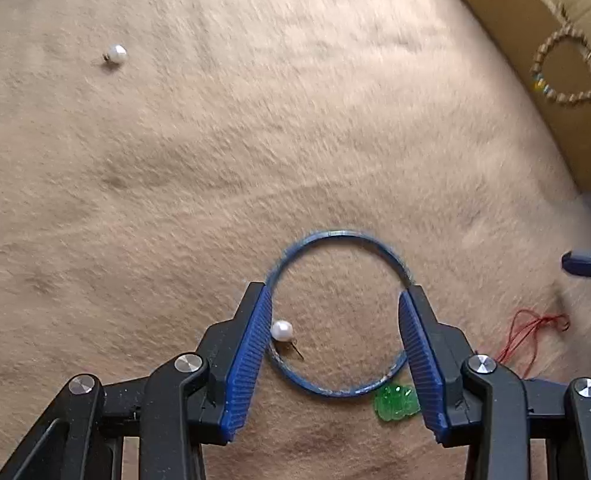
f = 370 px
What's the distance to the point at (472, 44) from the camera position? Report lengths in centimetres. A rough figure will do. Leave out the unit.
21
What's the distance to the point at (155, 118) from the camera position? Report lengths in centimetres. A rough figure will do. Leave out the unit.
15
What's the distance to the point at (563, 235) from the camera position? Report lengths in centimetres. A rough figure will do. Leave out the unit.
19
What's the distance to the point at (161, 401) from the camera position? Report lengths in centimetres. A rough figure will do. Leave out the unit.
7
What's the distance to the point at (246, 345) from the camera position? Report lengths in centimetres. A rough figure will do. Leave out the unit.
9
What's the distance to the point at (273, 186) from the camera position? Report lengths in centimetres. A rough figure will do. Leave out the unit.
16
